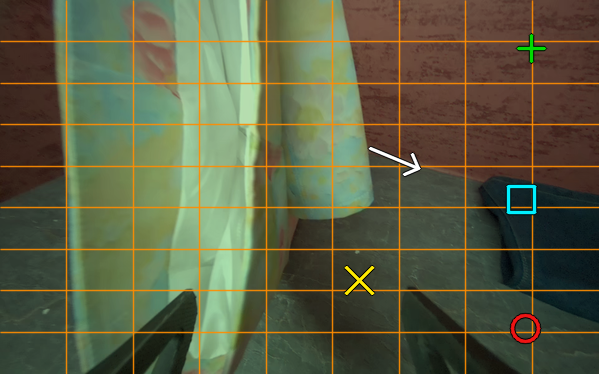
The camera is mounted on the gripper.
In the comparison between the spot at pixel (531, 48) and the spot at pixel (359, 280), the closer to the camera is the spot at pixel (359, 280).
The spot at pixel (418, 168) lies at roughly 19 in from the camera.
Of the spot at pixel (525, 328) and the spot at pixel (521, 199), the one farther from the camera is the spot at pixel (521, 199).
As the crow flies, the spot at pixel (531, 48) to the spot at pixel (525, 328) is 15 in.
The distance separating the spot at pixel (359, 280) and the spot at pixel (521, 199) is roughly 12 in.
